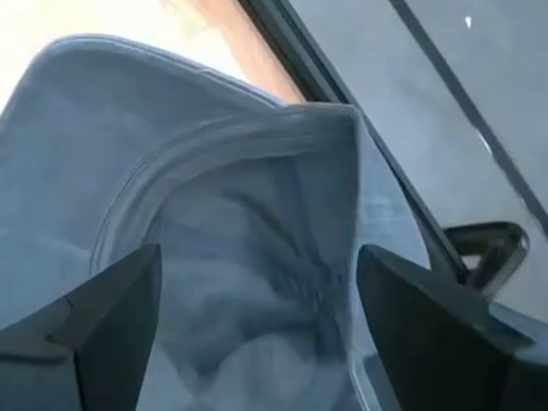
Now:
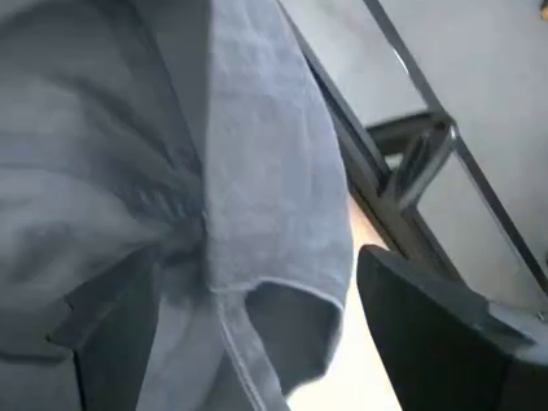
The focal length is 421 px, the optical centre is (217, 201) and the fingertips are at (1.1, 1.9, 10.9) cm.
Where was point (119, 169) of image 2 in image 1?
[267, 259]
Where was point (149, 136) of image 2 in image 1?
[285, 237]
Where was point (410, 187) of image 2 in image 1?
[487, 284]
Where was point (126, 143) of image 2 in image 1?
[272, 241]
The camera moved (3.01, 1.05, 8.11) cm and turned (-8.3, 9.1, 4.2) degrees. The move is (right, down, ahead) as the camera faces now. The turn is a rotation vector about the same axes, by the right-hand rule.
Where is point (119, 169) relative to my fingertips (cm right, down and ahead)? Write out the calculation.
Match in image 1: (267, 259)
Lens distortion: small
With the camera's turn undone = (267, 259) rotated by (8.3, -9.1, -4.2) degrees = (202, 196)
Disparity in x = 202 - 119 = 83 px
Pixels from centre = 202 - 217 = -15 px
Depth = (focal length * move right - pixels from centre * move ahead) / disparity = (421 * 3.01 - (-15) * 8.11) / 83 = (1267.21 - (-121.65)) / 83 = 1388.86 / 83 = 16.7 cm
Right of the camera = (x - centre x) * depth / focal length = (119 - 217) * 16.7 / 421 = -3.9 cm
Down from the camera = (y - centre y) * depth / focal length = (169 - 201) * 16.7 / 421 = -1.3 cm
Offset = (right, down, depth) - fingertips = (-3.9, -1.3, 16.7) - (1.1, 1.9, 10.9) = (-5.0, -3.2, 5.8) cm
Between the fingers? no
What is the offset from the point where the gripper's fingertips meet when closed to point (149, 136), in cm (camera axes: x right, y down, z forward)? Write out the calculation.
Match in image 1: (285, 237)
Lens distortion: small
With the camera's turn undone = (285, 237) rotated by (8.3, -9.1, -4.2) degrees = (218, 173)
Disparity in x = 218 - 149 = 69 px
Pixels from centre = 218 - 217 = 1 px
Depth = (focal length * move right - pixels from centre * move ahead) / disparity = (421 * 3.01 - 1 * 8.11) / 69 = (1267.21 - 8.11) / 69 = 1259.1 / 69 = 18.2 cm
Right of the camera = (x - centre x) * depth / focal length = (149 - 217) * 18.2 / 421 = -2.9 cm
Down from the camera = (y - centre y) * depth / focal length = (136 - 201) * 18.2 / 421 = -2.8 cm
Offset = (right, down, depth) - fingertips = (-2.9, -2.8, 18.2) - (1.1, 1.9, 10.9) = (-4.0, -4.7, 7.3) cm
Between the fingers? no
